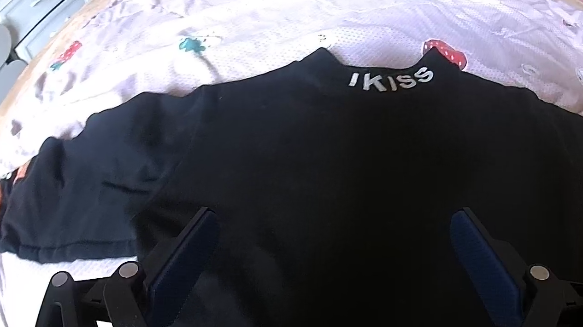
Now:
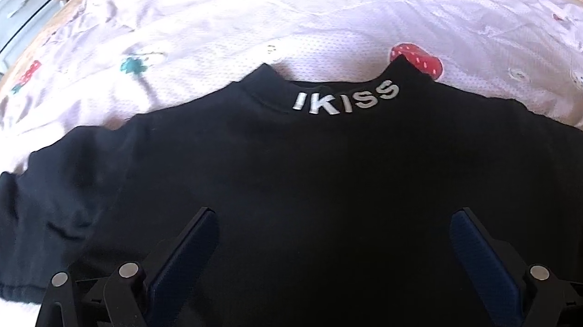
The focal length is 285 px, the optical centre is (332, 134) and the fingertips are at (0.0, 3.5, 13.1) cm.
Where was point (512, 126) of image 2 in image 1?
[526, 113]
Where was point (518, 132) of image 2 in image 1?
[530, 119]
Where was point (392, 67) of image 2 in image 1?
[426, 57]
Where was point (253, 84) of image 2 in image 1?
[312, 64]
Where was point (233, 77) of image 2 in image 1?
[290, 59]
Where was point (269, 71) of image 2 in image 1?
[326, 54]
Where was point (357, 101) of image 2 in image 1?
[400, 82]
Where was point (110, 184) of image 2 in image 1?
[180, 142]
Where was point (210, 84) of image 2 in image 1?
[268, 64]
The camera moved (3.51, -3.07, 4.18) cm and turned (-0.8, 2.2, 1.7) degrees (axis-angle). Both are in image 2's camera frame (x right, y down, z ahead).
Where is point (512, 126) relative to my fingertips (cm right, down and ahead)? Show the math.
Same point in image 1: (526, 113)
Lens distortion: too large to triangulate
Estimated depth ≈ 22.4 cm
Right of the camera ≈ 16.5 cm
Down from the camera ≈ -0.7 cm
Offset = (right, down, depth) − fingertips = (16.5, -0.7, 22.4) − (0.0, 3.5, 13.1) = (16.5, -4.2, 9.3) cm
Would closing now pinch that exact spot? no
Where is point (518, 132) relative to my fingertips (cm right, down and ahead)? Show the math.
Same point in image 1: (530, 119)
Lens distortion: too large to triangulate
Estimated depth ≈ 21.9 cm
Right of the camera ≈ 16.9 cm
Down from the camera ≈ -0.2 cm
Offset = (right, down, depth) − fingertips = (16.9, -0.2, 21.9) − (0.0, 3.5, 13.1) = (16.9, -3.7, 8.8) cm
Would closing now pinch that exact spot? no
